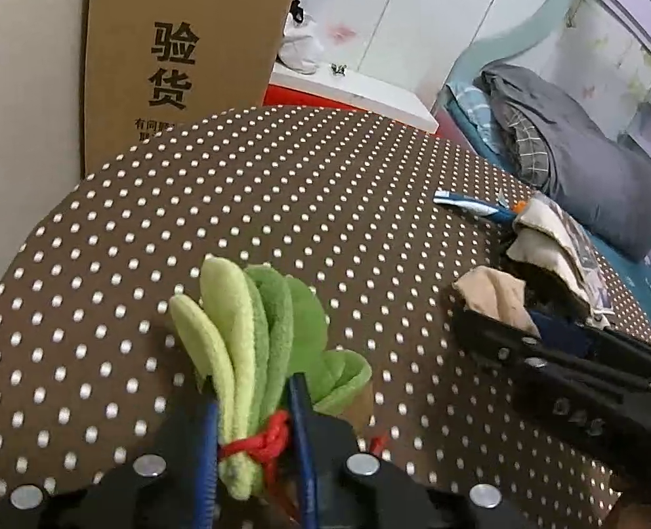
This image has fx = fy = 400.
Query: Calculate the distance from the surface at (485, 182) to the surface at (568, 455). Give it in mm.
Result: 260 mm
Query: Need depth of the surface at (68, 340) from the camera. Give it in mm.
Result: 124 mm
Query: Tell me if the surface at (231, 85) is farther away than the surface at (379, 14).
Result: nope
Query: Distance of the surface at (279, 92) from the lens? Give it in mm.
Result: 1236 mm
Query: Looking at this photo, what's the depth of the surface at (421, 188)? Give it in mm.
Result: 301 mm
